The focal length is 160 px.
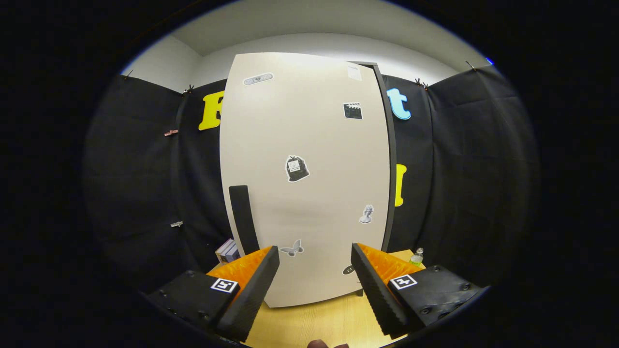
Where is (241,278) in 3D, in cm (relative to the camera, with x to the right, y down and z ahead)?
(-5.1, 8.0, 8.3)

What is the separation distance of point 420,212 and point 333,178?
3.078ft

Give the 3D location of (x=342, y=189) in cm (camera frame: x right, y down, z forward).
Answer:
(5.9, 2.2, 31.1)

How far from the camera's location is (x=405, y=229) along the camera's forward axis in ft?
2.985

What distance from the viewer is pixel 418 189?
868mm

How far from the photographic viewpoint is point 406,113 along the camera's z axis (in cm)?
80.6

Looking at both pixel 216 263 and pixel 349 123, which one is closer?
pixel 349 123

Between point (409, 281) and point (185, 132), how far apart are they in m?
1.248

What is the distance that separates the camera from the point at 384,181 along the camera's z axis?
0.337m

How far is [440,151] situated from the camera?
0.772m

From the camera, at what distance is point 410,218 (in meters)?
0.897

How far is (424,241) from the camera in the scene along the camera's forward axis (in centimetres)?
86.0

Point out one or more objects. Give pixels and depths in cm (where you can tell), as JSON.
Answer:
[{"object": "shoe cabinet door", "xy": [304, 183]}, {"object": "small bottle", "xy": [417, 257], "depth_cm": 49.8}, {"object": "black vertical handle", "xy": [244, 219]}, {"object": "wooden counter", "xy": [309, 324]}]

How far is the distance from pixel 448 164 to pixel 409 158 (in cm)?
28.8

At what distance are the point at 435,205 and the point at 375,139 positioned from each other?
892 millimetres

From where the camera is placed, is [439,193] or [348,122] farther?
[439,193]

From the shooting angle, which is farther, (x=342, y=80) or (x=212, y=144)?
(x=212, y=144)

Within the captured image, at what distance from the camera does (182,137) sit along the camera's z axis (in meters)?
0.766
